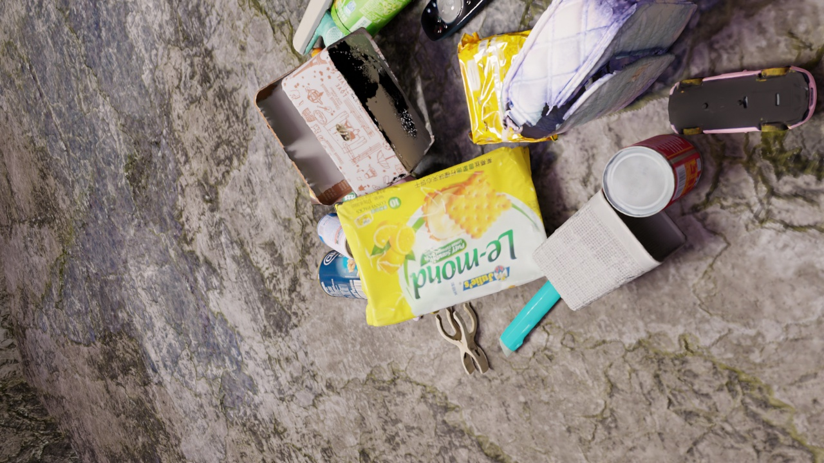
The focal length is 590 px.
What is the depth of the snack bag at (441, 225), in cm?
69.7
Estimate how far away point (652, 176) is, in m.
0.526
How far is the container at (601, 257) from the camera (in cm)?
61.5
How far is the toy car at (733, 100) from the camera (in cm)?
52.6
